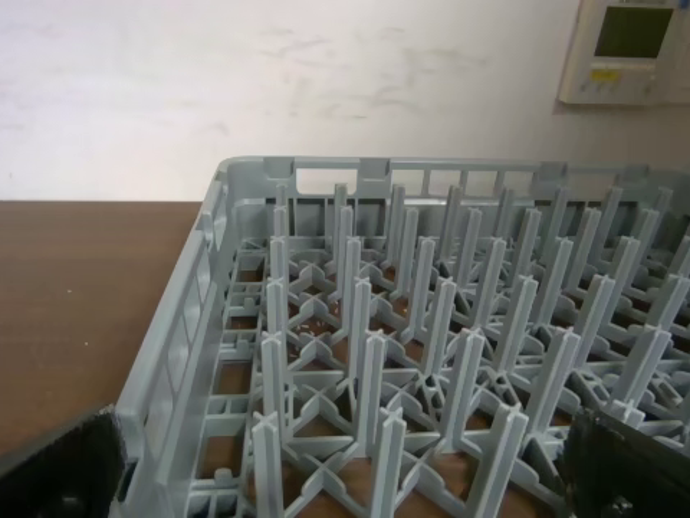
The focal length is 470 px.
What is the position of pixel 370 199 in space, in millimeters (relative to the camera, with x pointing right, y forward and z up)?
(26, 484, 62)

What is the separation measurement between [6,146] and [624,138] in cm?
80.8

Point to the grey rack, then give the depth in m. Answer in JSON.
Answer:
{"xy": [465, 359], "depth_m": 0.258}

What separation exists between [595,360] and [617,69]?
0.42m

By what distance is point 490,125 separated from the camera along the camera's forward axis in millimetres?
615

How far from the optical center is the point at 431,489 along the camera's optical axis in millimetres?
257

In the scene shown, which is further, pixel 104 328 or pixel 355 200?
pixel 355 200

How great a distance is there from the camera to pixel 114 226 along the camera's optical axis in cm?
53.9

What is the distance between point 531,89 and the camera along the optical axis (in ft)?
1.97

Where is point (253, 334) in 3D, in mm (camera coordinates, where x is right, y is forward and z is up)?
(-71, 362, -58)

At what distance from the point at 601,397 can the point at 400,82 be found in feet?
1.37

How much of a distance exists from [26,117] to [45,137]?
0.03 meters

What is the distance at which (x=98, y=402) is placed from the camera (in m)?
0.32

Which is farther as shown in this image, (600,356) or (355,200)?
(355,200)

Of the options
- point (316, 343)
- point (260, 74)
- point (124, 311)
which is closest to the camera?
point (316, 343)

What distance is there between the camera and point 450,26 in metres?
0.55

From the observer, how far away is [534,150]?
641 mm

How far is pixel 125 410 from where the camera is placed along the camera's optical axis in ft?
0.59
